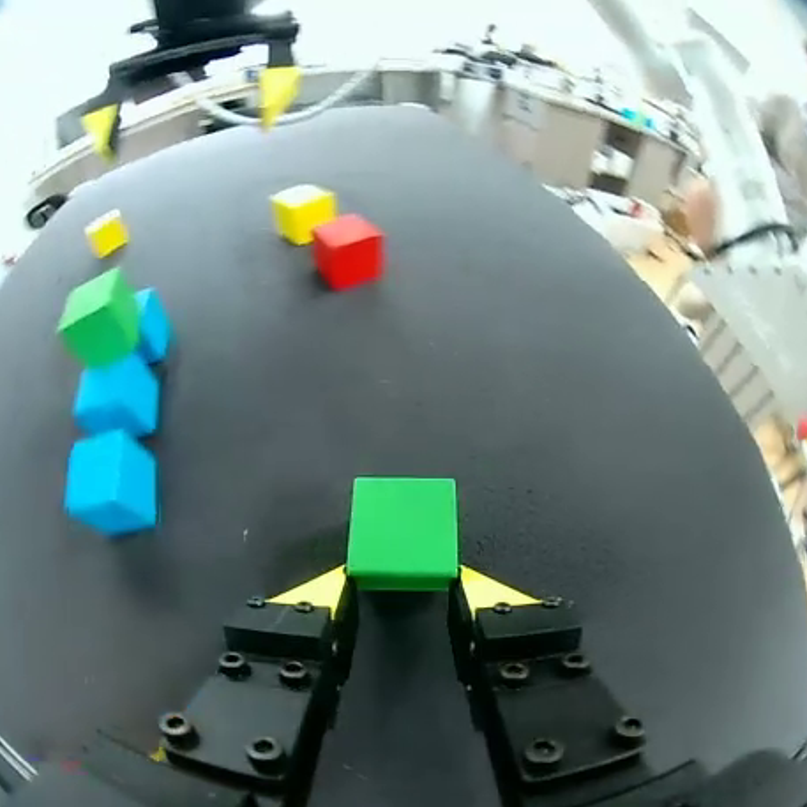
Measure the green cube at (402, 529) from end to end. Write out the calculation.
Real size ≈ 3.3 cm
Opposite edges: (402, 479), (402, 588)
Apparent size = 588 − 479 = 109 px
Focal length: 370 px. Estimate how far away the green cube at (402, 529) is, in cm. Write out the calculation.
Distance = focal length × real size ÷ apparent size = 370 × 3.3 ÷ 109 = 11.2 cm
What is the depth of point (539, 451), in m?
0.154
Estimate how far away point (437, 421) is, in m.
0.159
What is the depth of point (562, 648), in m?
0.065
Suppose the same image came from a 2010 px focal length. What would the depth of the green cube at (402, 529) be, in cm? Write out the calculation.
Distance = focal length × real size ÷ apparent size = 2010 × 3.3 ÷ 109 = 60.9 cm
